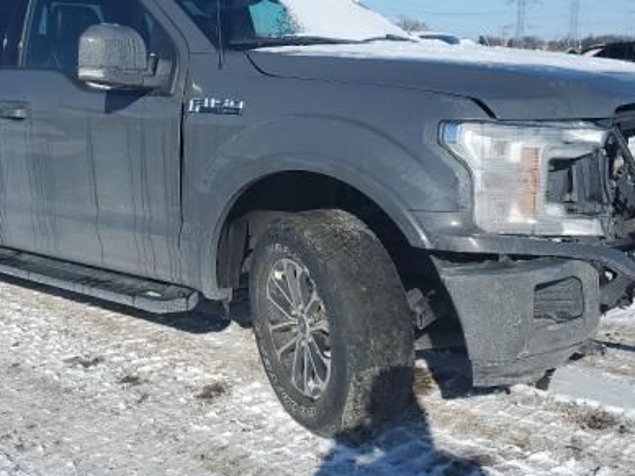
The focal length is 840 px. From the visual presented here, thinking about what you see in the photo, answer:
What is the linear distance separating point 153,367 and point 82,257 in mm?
647

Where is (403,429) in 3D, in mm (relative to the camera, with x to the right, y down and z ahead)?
(340, 766, 3469)

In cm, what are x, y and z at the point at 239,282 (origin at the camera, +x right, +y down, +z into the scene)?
(-35, 20, 378)

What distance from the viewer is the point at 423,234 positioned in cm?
293

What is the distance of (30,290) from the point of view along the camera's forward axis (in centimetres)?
541

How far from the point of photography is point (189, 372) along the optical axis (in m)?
4.03

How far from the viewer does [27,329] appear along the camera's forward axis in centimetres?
462

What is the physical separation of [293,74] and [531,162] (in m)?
0.98

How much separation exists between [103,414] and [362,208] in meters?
1.41

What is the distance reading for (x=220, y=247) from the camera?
3.60 m

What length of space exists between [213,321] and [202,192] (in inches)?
57.8

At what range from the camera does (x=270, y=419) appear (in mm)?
3540

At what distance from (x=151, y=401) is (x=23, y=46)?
201 cm

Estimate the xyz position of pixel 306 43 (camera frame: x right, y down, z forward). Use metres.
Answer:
(-0.05, -0.90, 3.85)

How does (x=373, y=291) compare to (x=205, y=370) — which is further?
(x=205, y=370)

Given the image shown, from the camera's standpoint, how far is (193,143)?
352 centimetres

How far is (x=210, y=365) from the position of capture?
4.12 m

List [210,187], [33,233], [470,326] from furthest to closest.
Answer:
[33,233]
[210,187]
[470,326]

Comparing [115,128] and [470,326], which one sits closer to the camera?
[470,326]

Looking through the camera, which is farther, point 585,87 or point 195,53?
point 195,53

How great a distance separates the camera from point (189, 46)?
3.59 meters

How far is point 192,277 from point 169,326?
3.65 ft

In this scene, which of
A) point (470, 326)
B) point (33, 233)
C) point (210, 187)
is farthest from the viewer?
point (33, 233)
